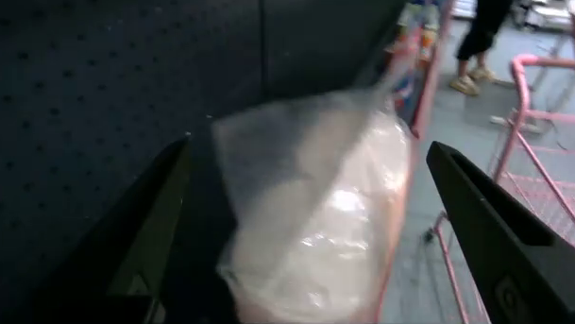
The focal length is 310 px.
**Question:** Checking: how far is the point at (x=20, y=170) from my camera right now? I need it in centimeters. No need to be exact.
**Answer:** Its depth is about 27 centimeters.

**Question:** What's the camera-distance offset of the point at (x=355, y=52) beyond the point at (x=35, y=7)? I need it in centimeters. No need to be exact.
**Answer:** Approximately 59 centimeters.

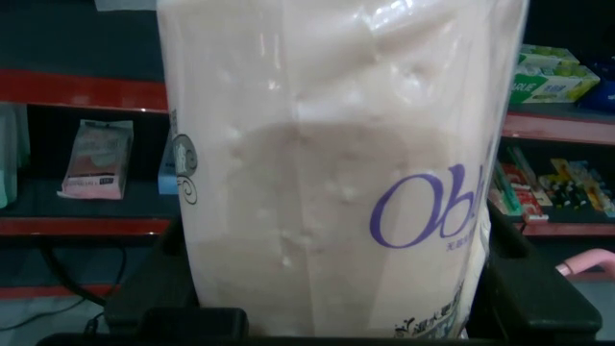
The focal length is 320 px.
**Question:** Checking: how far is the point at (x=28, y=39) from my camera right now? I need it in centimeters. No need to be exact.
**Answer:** Its depth is about 39 centimeters.

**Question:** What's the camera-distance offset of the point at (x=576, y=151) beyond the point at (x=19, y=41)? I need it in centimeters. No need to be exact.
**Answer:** Approximately 68 centimeters.

